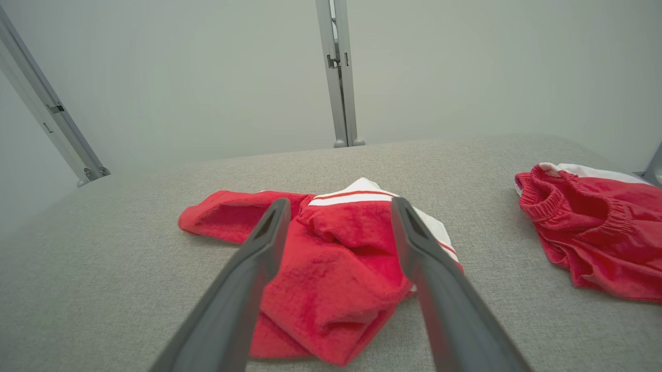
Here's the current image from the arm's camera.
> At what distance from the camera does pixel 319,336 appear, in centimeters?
18.5 centimetres.
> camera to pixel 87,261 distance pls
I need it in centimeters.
32.5 centimetres.
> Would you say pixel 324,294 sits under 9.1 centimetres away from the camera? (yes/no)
No.
